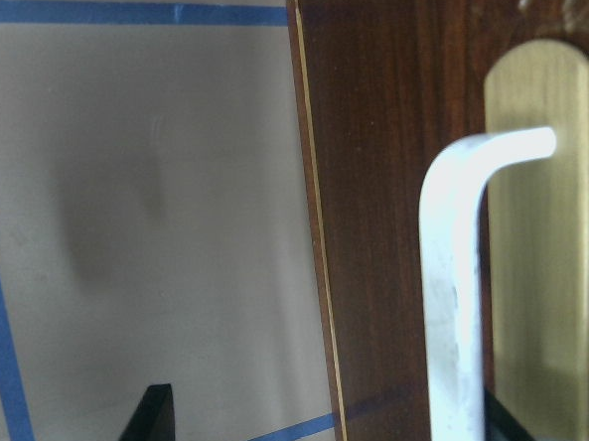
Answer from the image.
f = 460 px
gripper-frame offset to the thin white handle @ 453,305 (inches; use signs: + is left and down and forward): (-1.3, -1.7, -1.6)
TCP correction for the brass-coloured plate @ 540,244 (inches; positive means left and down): (-2.3, -2.2)
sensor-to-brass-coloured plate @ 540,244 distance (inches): 4.7
